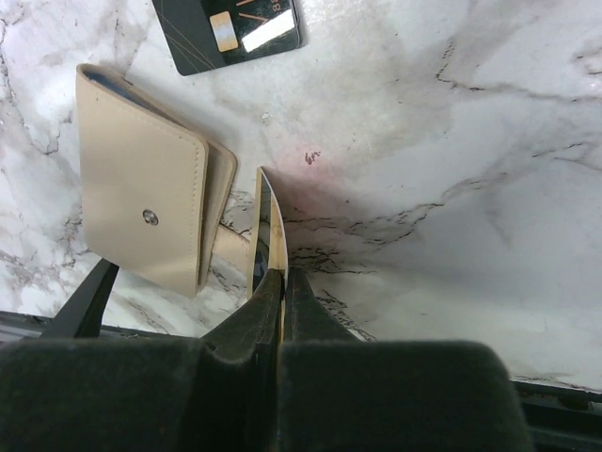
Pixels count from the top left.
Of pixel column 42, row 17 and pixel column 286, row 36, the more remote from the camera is pixel column 42, row 17.
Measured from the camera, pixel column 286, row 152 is 13.9 centimeters away.
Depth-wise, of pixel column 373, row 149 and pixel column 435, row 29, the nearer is pixel column 435, row 29.
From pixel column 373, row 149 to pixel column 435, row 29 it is 3.8 centimeters.
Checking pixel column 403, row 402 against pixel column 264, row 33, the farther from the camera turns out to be pixel column 264, row 33.
